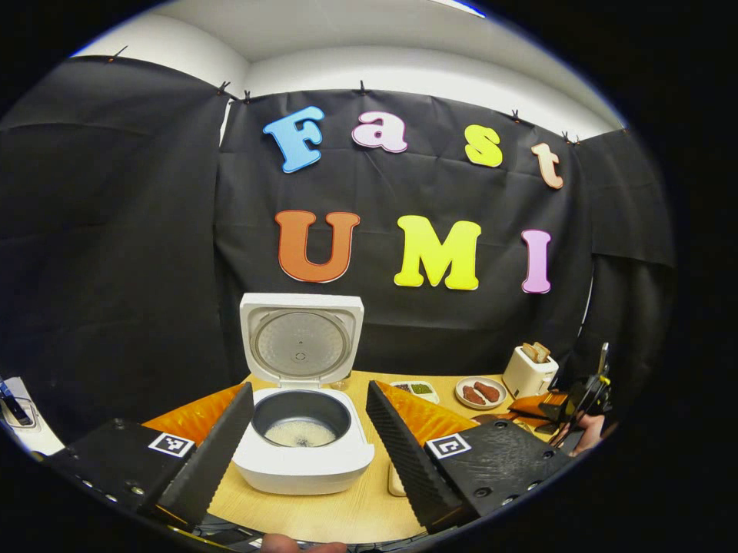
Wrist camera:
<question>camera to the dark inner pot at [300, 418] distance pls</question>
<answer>It's roughly 45.4 cm from the lens.</answer>
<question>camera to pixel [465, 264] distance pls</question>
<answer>It's roughly 88.4 cm from the lens.</answer>
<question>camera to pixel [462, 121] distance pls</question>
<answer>It's roughly 80.7 cm from the lens.</answer>
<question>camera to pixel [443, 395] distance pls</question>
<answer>It's roughly 65.8 cm from the lens.</answer>
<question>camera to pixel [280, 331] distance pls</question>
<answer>It's roughly 41.4 cm from the lens.</answer>
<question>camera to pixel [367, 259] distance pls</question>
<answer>It's roughly 87.4 cm from the lens.</answer>
